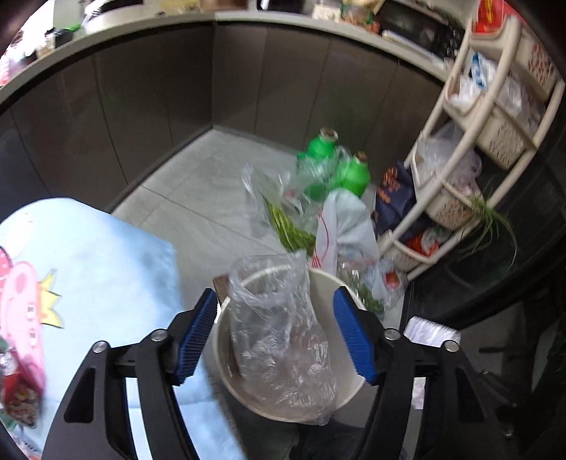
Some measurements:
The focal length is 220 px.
Is the point at (123, 280) or the point at (390, 126) the nearer one?
Should be the point at (123, 280).
Is the point at (246, 391) or the point at (271, 89) the nearer one?
Should be the point at (246, 391).
Is the point at (319, 99) or the point at (412, 215) the nearer one?
Should be the point at (412, 215).
Judging from the image, how far is the point at (123, 280) from the point at (412, 215)? (in cm)
About 70.7 cm.
Estimate the camera's range to the point at (273, 349). (in cm)
The depth is 19.8 cm.
